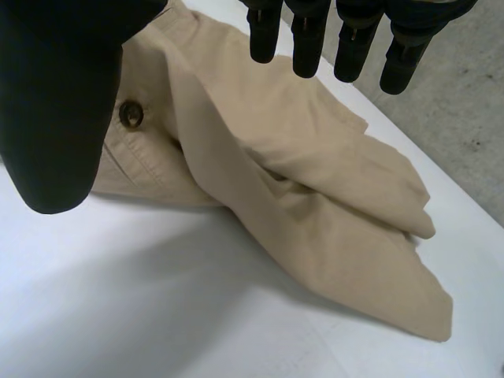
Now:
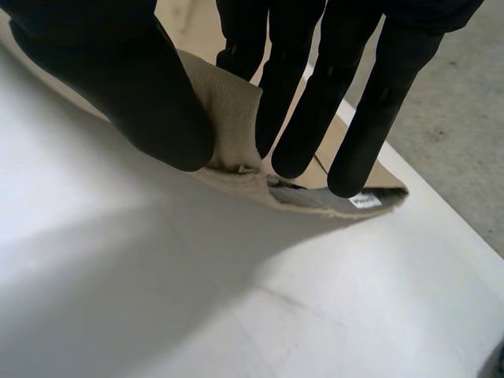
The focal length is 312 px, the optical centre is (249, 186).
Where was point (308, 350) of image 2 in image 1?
[348, 328]
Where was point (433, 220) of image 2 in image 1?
[469, 228]
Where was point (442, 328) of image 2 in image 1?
[471, 324]
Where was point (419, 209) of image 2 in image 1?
[454, 217]
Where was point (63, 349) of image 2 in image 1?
[182, 307]
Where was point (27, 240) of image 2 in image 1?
[152, 236]
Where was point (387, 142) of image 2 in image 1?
[423, 153]
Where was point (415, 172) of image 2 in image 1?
[452, 181]
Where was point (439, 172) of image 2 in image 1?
[477, 182]
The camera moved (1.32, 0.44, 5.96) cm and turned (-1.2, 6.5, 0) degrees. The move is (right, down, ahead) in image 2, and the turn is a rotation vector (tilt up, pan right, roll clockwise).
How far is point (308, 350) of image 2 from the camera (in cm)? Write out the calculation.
Same point in image 1: (348, 328)
Lens distortion: small
Without the rotation = (348, 328) rotated by (1.2, -6.5, 0) degrees = (310, 316)
Disparity in y = 316 − 350 = -34 px
Pixels from centre = 316 − 186 = 130 px
Depth = (focal length × move down − pixels from centre × move ahead) ÷ disparity = (312 × 0.44 − 130 × 5.96) ÷ (-34) = (137.28 − 774.8) ÷ (-34) = -637.52 ÷ (-34) = 18.8 cm
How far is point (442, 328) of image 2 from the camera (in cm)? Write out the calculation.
Same point in image 1: (471, 324)
Lens distortion: small
Without the rotation = (471, 324) rotated by (1.2, -6.5, 0) degrees = (420, 307)
Disparity in x = 420 − 442 = -22 px
Pixels from centre = 420 − 249 = 171 px
Depth = (focal length × move right − pixels from centre × move ahead) ÷ disparity = (312 × 1.32 − 171 × 5.96) ÷ (-22) = (411.84 − 1019.16) ÷ (-22) = -607.32 ÷ (-22) = 27.6 cm
